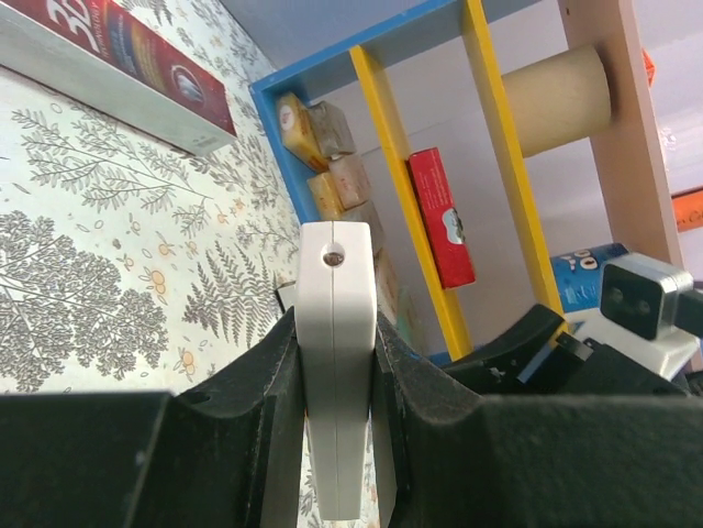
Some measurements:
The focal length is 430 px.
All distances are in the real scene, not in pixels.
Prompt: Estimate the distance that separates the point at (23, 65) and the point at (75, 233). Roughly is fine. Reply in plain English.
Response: Measured in 3D, the distance from the point at (23, 65) to the point at (75, 233) is 0.09 metres.

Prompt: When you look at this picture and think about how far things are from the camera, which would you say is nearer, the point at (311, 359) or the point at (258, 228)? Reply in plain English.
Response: Between the point at (311, 359) and the point at (258, 228), the one closer to the camera is the point at (311, 359).

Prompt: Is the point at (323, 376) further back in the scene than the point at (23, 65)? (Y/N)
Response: N

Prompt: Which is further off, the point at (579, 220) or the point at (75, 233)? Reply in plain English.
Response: Between the point at (579, 220) and the point at (75, 233), the object deeper in the scene is the point at (579, 220).

